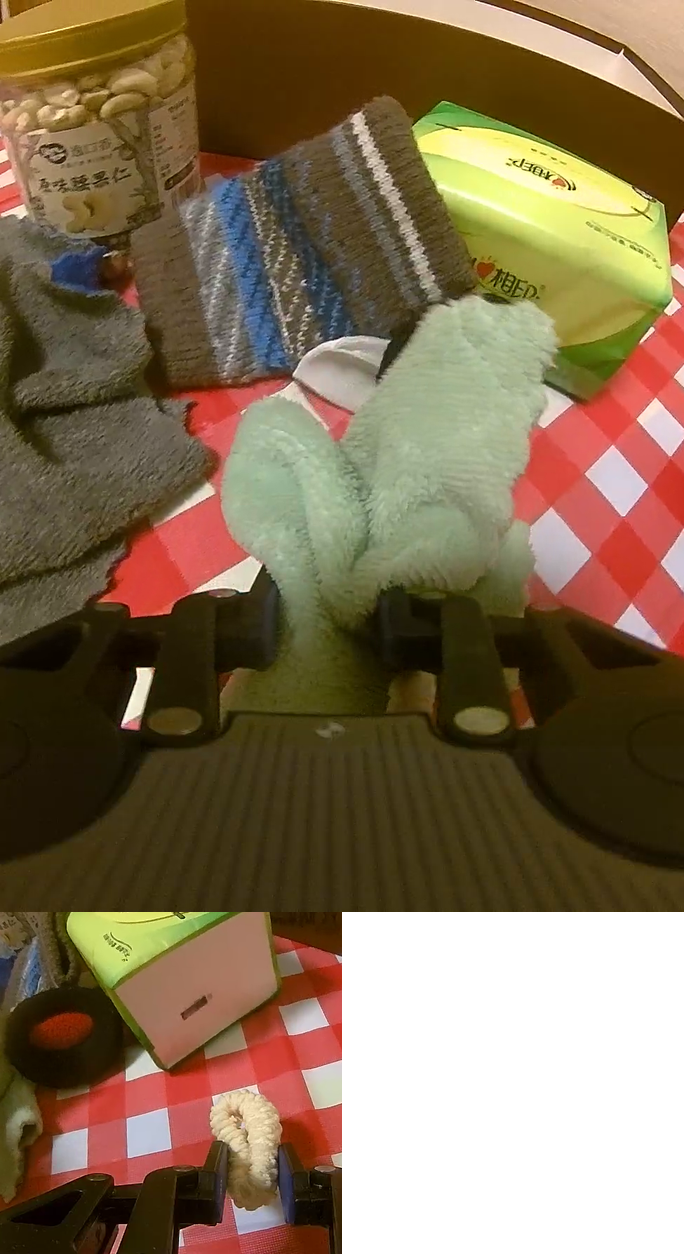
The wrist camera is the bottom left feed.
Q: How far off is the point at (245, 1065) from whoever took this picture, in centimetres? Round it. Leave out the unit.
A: 23
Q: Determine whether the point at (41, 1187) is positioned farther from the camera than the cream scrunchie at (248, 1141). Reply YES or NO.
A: YES
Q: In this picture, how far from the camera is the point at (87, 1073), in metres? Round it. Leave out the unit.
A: 0.26
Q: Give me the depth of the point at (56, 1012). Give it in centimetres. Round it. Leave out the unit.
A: 26
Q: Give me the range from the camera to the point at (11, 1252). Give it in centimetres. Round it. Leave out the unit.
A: 7
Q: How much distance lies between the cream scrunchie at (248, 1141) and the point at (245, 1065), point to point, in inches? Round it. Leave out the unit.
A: 4
